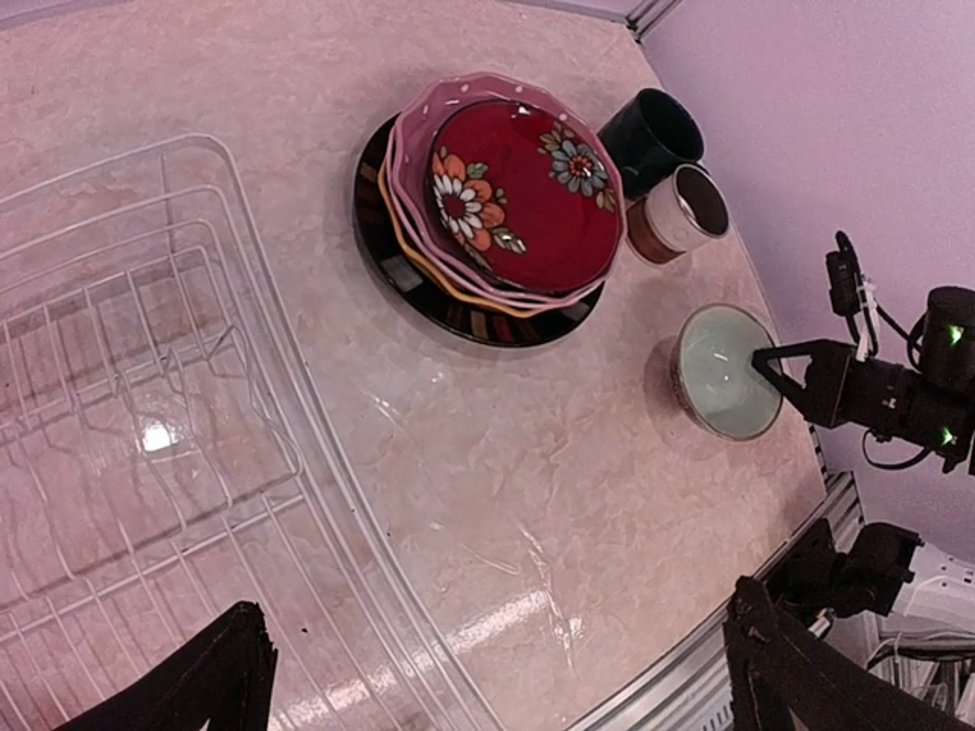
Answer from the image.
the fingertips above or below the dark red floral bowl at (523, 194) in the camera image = below
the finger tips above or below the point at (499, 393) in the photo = below
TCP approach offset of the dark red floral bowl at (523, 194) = 0.338 metres
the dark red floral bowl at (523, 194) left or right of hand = right
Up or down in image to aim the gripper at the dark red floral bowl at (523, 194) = up
